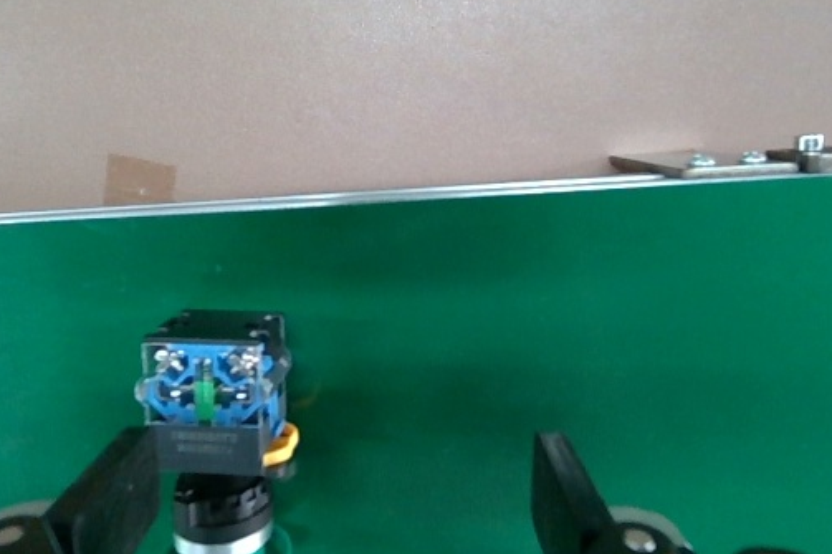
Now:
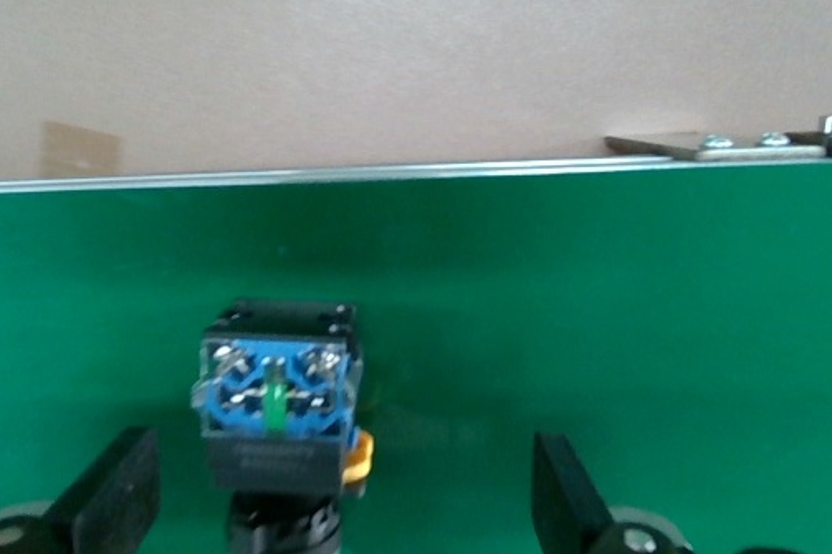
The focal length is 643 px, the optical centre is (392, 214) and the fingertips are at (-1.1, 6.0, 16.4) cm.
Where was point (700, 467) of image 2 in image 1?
[691, 461]
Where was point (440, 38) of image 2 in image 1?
[457, 72]
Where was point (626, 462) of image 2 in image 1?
[613, 456]
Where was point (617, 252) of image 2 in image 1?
[611, 261]
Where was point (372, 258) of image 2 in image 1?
[375, 272]
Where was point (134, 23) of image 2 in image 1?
[187, 67]
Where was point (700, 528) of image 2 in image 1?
[696, 522]
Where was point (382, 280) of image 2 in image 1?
[380, 291]
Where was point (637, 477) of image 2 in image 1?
[624, 469]
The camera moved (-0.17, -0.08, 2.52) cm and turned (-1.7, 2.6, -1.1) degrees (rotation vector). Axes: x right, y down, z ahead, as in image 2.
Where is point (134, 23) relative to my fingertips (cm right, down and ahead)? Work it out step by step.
Match in image 1: (187, 67)
Lens distortion: small
With the camera's turn undone = (187, 67) rotated by (1.7, -2.6, 1.1) degrees = (156, 40)
Disparity in x = 156 - 134 = 22 px
Pixels from centre = 156 - 392 = -236 px
Depth = (focal length * move right - pixels from centre * move ahead) / disparity = (643 * (-0.17) - (-236) * 2.52) / 22 = (-109.31 - (-594.72)) / 22 = 485.41 / 22 = 22.1 cm
Right of the camera = (x - centre x) * depth / focal length = (134 - 392) * 22.1 / 643 = -8.9 cm
Down from the camera = (y - centre y) * depth / focal length = (23 - 214) * 22.1 / 643 = -6.6 cm
Offset = (right, down, depth) - fingertips = (-8.9, -6.6, 22.1) - (-1.1, 6.0, 16.4) = (-7.8, -12.6, 5.7) cm
Between the fingers? no
